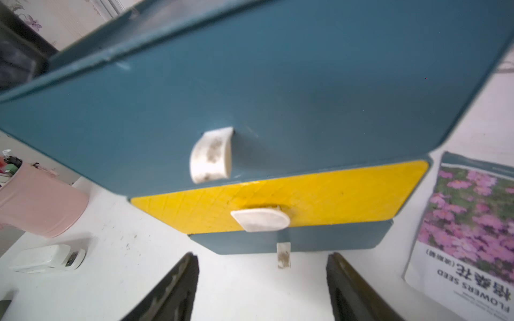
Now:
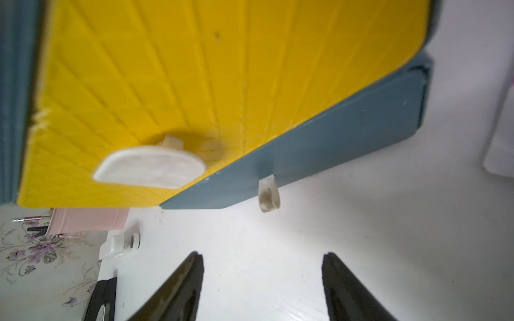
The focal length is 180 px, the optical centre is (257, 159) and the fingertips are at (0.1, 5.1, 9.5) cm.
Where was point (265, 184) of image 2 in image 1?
[283, 247]
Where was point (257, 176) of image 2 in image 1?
[276, 240]
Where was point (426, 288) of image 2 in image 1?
out of view
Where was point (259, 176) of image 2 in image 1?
[277, 240]
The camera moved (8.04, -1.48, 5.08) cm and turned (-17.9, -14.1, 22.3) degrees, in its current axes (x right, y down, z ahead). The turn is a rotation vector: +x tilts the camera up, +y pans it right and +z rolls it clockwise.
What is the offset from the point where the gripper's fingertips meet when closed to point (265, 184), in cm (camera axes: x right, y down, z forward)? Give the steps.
In image 1: (283, 247)
Lens distortion: small
With the camera's turn undone = (283, 247) rotated by (17.9, 14.1, -22.3) degrees = (347, 166)
Shift in x = 347 - 265 = 82 px
Pixels from centre = 347 - 257 = 90 px
Depth = (focal length × move right - pixels from centre × move ahead) / shift = (180 × 8.04 - 90 × 5.08) / 82 = (1447.2 - 457.2) / 82 = 990 / 82 = 12.1 cm
Right of the camera = (x - centre x) × depth / focal length = (265 - 257) × 12.1 / 180 = 0.5 cm
Down from the camera = (y - centre y) × depth / focal length = (184 - 159) × 12.1 / 180 = 1.7 cm
From the fingertips = (right, down, depth) - fingertips = (0.5, 1.7, 12.1) - (0.1, 5.1, 9.5) = (0.4, -3.4, 2.6) cm
Between the fingers? no
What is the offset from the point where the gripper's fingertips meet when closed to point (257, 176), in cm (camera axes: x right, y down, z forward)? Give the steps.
In image 1: (276, 240)
Lens distortion: small
With the camera's turn undone = (276, 240) rotated by (17.9, 14.1, -22.3) degrees = (338, 162)
Shift in x = 338 - 257 = 81 px
Pixels from centre = 338 - 257 = 81 px
Depth = (focal length × move right - pixels from centre × move ahead) / shift = (180 × 8.04 - 81 × 5.08) / 81 = (1447.2 - 411.48) / 81 = 1035.72 / 81 = 12.8 cm
Right of the camera = (x - centre x) × depth / focal length = (257 - 257) × 12.8 / 180 = 0.0 cm
Down from the camera = (y - centre y) × depth / focal length = (176 - 159) × 12.8 / 180 = 1.2 cm
From the fingertips = (right, down, depth) - fingertips = (0.0, 1.2, 12.8) - (0.1, 5.1, 9.5) = (-0.1, -3.9, 3.3) cm
Between the fingers? no
